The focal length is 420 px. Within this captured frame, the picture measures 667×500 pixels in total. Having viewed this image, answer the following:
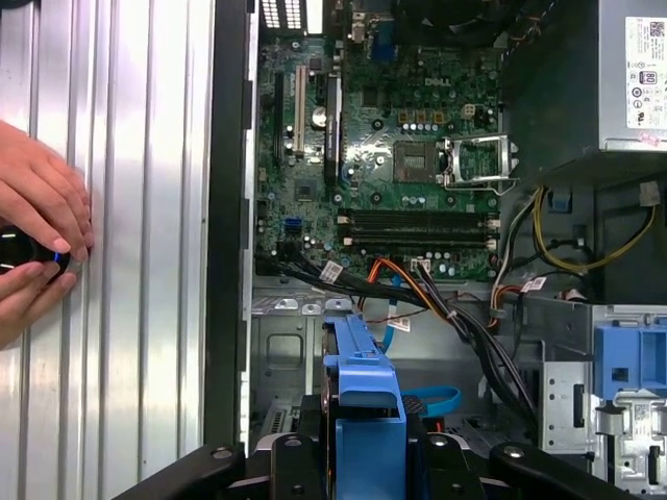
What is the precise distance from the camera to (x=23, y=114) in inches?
16.83

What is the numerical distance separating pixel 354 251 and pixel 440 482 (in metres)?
0.325

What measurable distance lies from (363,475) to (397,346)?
0.326m

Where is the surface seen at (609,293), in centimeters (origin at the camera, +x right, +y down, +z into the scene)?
(26.8, 3.7, 39.5)

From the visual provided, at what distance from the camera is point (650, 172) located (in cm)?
33.6

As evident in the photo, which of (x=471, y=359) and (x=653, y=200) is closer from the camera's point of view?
(x=653, y=200)

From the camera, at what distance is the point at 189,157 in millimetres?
432

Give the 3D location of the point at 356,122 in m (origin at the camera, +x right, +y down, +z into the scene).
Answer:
(0.026, -0.134, 0.418)

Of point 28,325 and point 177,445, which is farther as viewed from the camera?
point 177,445

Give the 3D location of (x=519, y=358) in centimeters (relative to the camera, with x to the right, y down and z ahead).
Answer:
(17.1, 9.4, 37.2)

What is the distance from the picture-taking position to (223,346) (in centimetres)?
25.2

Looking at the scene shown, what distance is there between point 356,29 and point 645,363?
35.9cm

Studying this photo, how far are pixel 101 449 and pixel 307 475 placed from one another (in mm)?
430

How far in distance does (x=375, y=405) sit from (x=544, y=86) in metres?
0.345

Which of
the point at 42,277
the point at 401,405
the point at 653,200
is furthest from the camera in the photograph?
the point at 42,277

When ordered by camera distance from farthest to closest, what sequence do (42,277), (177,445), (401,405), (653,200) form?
(177,445), (42,277), (653,200), (401,405)

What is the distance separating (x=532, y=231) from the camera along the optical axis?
0.426m

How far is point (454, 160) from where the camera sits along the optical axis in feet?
1.365

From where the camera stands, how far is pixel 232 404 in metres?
0.252

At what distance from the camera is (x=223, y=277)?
25.3 cm

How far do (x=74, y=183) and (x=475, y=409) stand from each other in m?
0.472

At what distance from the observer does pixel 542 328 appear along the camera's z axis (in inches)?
13.21

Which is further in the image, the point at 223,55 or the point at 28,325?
the point at 28,325
